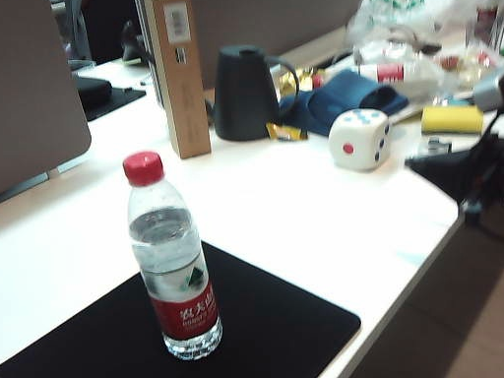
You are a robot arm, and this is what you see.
After flipping this image so top swaps with bottom, is the plastic bottle at <172, 271> on the right or left? Answer: left
Is it false that the white die at <360, 137> sits left of the photo's centre? Answer: yes
If the plastic bottle at <172, 271> and the white die at <360, 137> are sorted by x with reverse=False, which ends up last, the white die at <360, 137> or the plastic bottle at <172, 271>? Answer: the white die
If this photo were turned upside down, which would then appear higher in it: the plastic bottle at <172, 271> or the black kettle? Answer: the plastic bottle
Using screen coordinates where y increases downward, is the dy needed to move a cursor from the white die at <360, 137> to the plastic bottle at <172, 271> negative or positive? Answer: positive
If the gripper is at the image centre, which way, left or right, must it move in the image to get away from the upright brown cardboard box at <176, 73>? Answer: right
